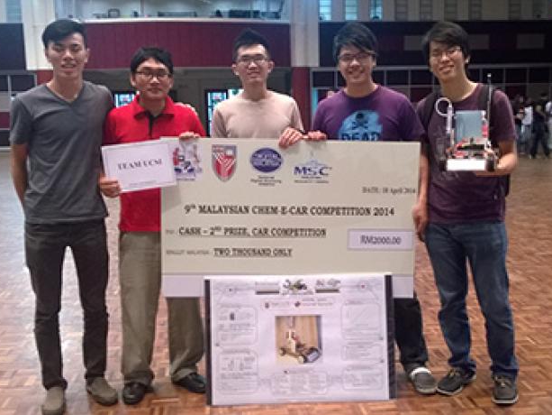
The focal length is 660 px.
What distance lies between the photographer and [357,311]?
3405 mm

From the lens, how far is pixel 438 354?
426 centimetres

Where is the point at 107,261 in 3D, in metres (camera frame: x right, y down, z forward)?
(-0.91, 0.29, 3.61)

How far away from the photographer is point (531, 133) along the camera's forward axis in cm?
1908

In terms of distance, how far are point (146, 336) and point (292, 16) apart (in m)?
21.9

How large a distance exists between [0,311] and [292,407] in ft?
10.0

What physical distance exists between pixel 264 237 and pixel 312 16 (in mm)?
22044

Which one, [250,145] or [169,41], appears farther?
[169,41]

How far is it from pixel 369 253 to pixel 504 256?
71cm

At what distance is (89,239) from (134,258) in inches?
10.3

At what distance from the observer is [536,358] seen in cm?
412

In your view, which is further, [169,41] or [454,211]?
[169,41]

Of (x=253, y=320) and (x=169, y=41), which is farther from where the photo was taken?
(x=169, y=41)

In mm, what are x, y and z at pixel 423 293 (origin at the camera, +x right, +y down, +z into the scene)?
(1295, 754, 5741)

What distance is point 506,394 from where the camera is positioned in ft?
11.4

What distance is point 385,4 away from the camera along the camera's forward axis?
87.4ft

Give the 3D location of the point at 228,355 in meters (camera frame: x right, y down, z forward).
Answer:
(-0.25, 0.76, 3.41)

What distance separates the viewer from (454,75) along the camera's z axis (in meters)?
3.28

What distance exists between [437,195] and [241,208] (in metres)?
1.03

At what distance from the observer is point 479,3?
27.1 metres

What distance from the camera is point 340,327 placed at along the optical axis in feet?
11.2
